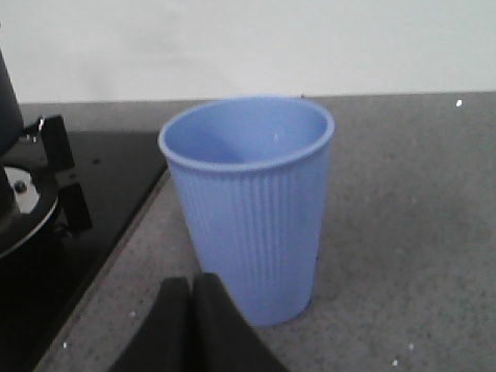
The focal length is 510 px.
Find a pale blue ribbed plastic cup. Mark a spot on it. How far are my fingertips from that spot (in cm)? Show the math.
Where the fingertips would meet: at (195, 314), depth ≈ 11.7 cm
Pale blue ribbed plastic cup: at (266, 199), depth ≈ 21.4 cm
Forward = object depth - fingertip depth = 21.4 - 11.7 = 9.7 cm
Right of the fingertips ≈ 3.0 cm
Down from the fingertips ≈ -2.2 cm
Total distance = √(forward² + right² + down²) = √(9.7² + 3.0² + (-2.2)²) = 10.4 cm
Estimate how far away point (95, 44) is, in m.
0.584
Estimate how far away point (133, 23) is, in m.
0.559
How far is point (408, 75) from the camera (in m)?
0.511
